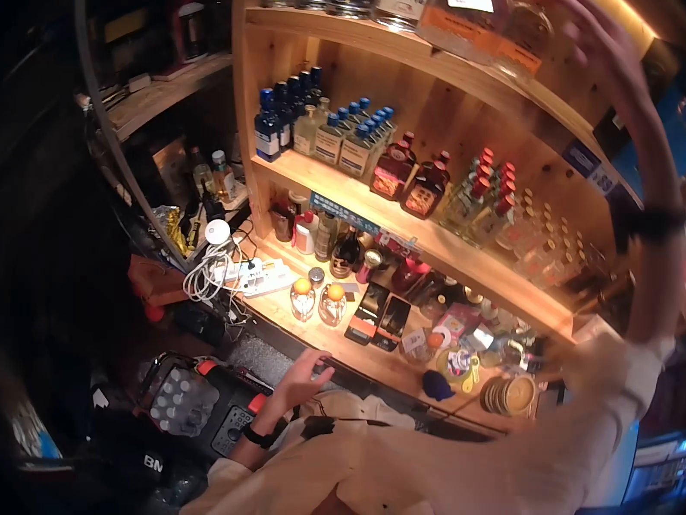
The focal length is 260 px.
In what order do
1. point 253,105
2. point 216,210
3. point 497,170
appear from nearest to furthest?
point 253,105 → point 497,170 → point 216,210

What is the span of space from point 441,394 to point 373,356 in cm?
26.3

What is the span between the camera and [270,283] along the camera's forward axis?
80.9 cm

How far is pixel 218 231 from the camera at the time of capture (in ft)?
2.568

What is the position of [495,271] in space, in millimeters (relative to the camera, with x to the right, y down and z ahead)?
(358, 33, 547)

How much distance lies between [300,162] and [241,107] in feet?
0.663

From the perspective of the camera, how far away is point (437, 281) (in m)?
0.749

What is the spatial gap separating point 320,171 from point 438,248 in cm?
32.6

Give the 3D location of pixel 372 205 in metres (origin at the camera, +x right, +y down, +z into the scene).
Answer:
(0.066, -0.116, 0.584)

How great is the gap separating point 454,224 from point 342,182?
0.278 m

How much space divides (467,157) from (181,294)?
1.225m

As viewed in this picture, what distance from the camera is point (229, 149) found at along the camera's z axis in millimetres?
854

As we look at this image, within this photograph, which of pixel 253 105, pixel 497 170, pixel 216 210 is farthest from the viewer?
pixel 216 210

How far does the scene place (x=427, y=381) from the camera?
0.742 meters

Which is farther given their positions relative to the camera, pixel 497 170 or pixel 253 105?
pixel 497 170

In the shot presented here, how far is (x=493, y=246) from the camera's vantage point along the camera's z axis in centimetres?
59.6

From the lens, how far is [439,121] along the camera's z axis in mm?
555

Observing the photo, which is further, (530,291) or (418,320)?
(418,320)

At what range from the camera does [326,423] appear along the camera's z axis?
0.452 m

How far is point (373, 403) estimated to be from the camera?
59.1 centimetres

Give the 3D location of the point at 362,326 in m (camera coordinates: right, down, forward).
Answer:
(0.057, 0.210, 0.783)

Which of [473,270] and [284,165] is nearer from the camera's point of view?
[473,270]

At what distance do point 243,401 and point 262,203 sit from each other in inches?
25.56
